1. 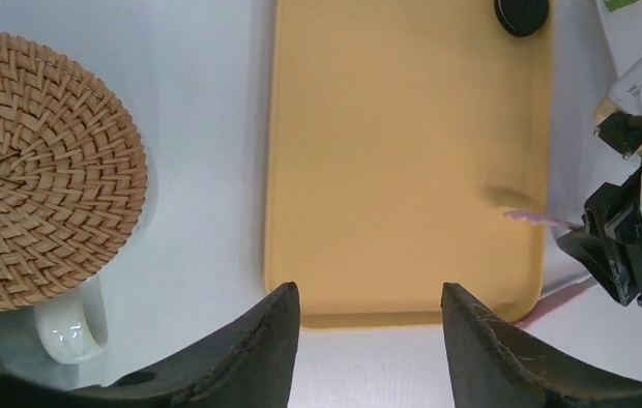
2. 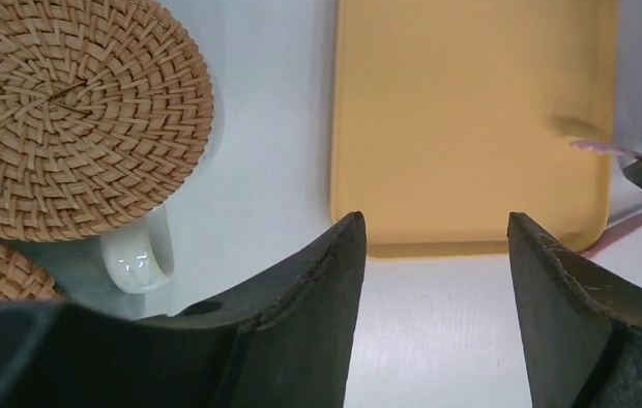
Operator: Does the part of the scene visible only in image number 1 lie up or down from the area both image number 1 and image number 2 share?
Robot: Up.
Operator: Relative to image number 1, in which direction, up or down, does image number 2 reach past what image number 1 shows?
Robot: Down.
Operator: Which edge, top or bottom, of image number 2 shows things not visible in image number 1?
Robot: Bottom.
